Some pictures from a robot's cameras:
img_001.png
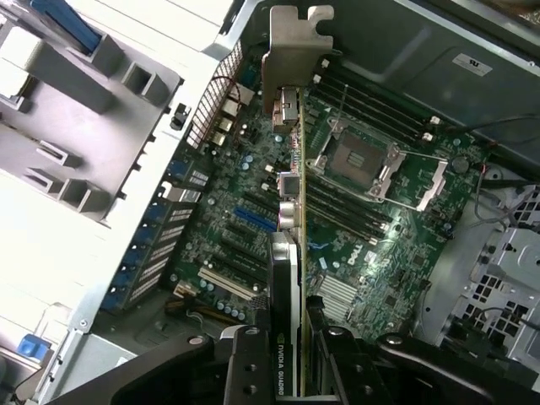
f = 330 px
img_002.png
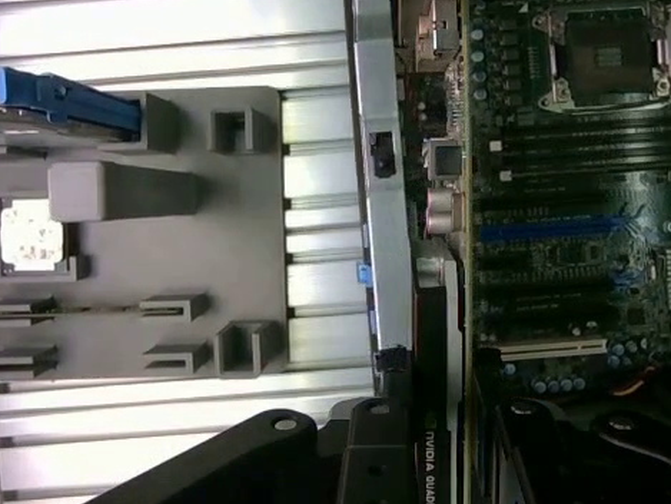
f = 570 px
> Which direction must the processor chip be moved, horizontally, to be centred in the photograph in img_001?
left
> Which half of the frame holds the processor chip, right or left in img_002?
left
